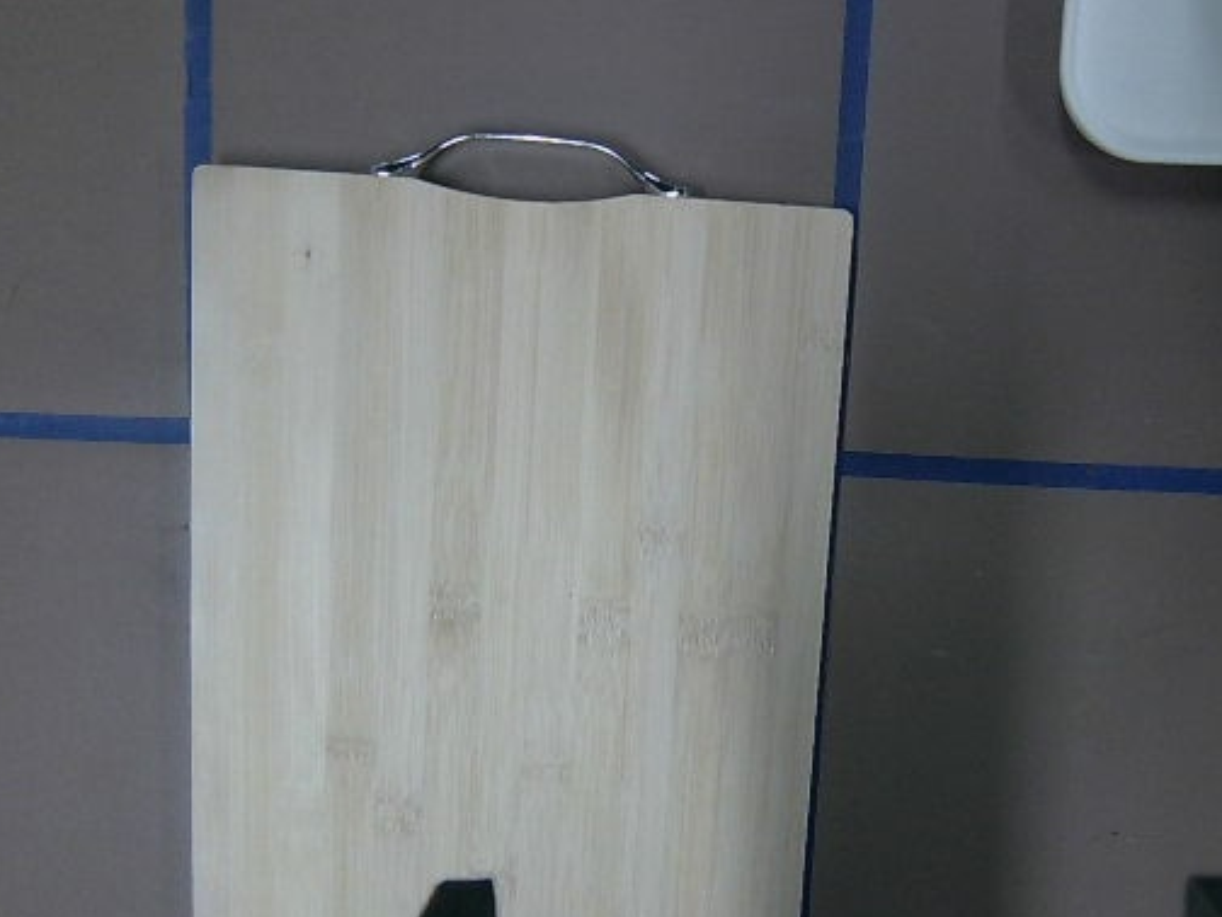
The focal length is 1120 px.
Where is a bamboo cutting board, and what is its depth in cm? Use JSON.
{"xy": [507, 602], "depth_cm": 43.1}
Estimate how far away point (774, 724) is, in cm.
44.0
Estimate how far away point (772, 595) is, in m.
0.432
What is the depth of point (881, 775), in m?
0.454
